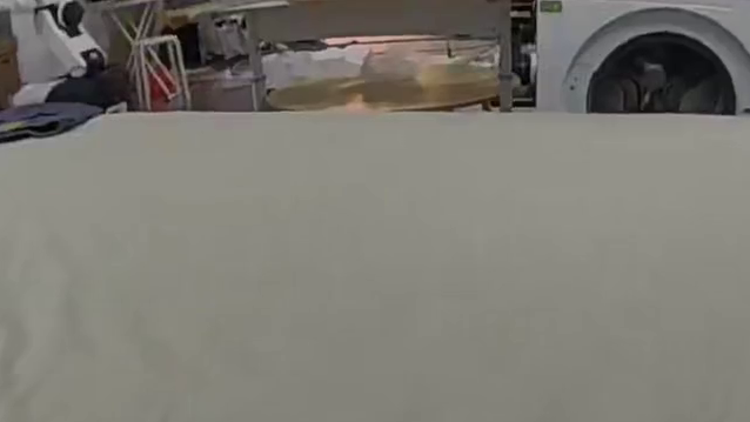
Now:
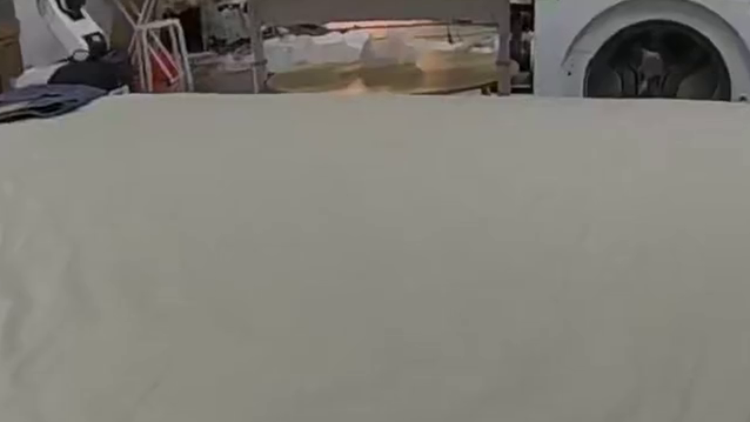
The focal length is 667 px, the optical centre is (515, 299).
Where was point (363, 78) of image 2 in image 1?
[364, 93]
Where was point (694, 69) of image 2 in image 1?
[696, 81]
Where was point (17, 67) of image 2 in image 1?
[14, 84]
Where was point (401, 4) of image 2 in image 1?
[401, 18]
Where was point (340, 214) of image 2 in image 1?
[348, 237]
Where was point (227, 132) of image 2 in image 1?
[228, 150]
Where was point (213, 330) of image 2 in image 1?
[220, 362]
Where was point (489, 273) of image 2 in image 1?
[506, 298]
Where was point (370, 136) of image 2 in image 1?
[376, 155]
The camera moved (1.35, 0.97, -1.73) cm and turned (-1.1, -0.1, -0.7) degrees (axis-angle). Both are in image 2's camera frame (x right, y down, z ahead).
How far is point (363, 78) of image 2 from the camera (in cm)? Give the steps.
Match in image 1: (364, 93)
Lens distortion: too large to triangulate
Estimated depth ~ 181.3 cm
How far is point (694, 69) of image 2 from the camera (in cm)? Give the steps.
Match in image 1: (696, 81)
Lens distortion: too large to triangulate
Estimated depth ~ 145.5 cm
